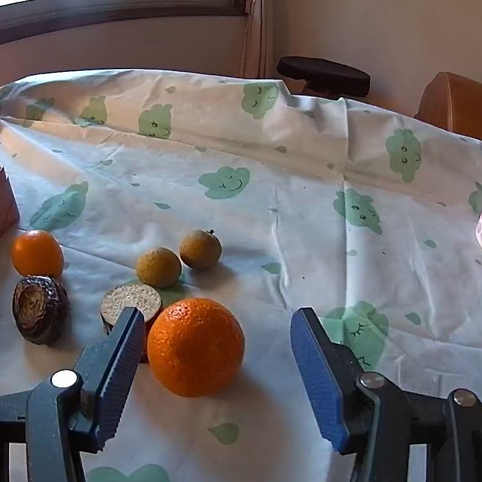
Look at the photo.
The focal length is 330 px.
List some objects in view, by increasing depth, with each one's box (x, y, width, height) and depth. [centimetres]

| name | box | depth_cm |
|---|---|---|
| orange fruit | [147, 298, 98, 99] | 13.2 |
| dark purple round object | [12, 276, 57, 69] | 15.6 |
| sliced eggplant piece | [100, 283, 63, 80] | 16.2 |
| orange fruit | [11, 230, 53, 48] | 18.4 |
| black round stool | [277, 56, 93, 43] | 171.5 |

